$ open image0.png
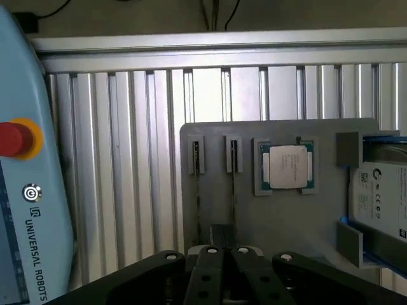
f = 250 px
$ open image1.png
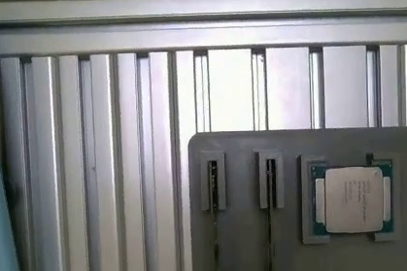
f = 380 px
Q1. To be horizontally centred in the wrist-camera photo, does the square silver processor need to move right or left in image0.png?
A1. left

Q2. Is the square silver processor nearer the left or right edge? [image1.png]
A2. right

